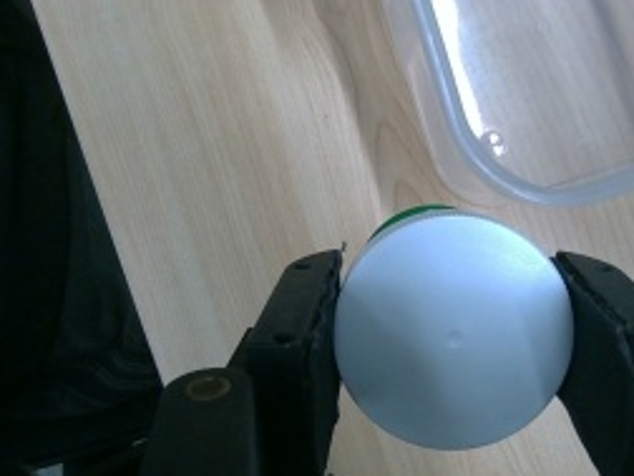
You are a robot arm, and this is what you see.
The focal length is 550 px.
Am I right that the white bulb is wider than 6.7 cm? No.
